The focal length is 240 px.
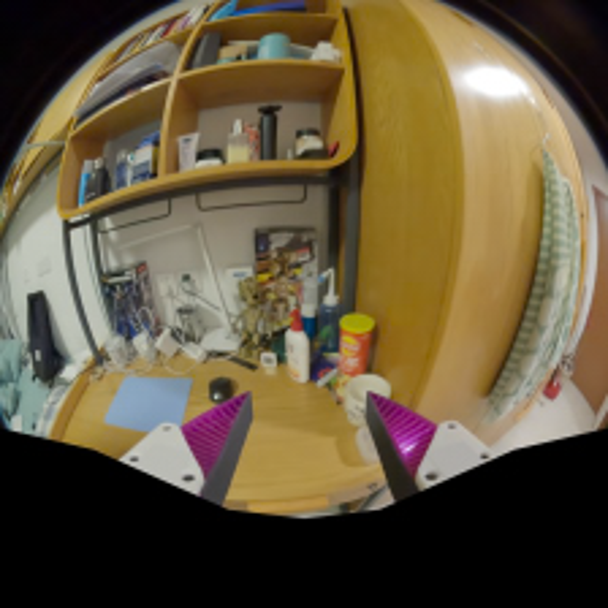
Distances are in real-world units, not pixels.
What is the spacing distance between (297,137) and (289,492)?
0.836 m

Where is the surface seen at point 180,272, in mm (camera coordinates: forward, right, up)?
(753, -437, 107)

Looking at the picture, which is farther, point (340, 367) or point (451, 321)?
point (340, 367)

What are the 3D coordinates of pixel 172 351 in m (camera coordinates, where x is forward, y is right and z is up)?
(0.705, -0.448, -0.163)

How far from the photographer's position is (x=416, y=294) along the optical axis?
0.373m

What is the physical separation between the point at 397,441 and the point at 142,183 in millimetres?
592

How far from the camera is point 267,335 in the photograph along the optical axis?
2.410 ft

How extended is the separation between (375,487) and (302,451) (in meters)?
0.178

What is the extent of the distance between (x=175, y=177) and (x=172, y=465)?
514 mm

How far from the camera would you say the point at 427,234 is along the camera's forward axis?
325 millimetres

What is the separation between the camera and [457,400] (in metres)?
0.406

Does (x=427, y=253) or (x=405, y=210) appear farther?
(x=405, y=210)

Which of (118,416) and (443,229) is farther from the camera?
(118,416)

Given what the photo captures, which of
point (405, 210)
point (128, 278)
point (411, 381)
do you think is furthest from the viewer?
point (128, 278)

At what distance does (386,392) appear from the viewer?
1.545 feet

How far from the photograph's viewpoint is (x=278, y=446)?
0.439 metres

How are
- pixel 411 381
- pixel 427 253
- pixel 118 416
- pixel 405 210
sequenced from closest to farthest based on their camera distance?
pixel 427 253, pixel 405 210, pixel 411 381, pixel 118 416

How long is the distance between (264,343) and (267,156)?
1.802 feet

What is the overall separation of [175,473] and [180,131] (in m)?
0.662

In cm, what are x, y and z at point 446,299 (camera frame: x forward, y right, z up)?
(30.0, 20.5, 0.5)

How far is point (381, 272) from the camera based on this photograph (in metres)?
0.494

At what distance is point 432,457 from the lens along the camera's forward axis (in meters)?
0.070

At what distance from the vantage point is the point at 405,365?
1.372 feet
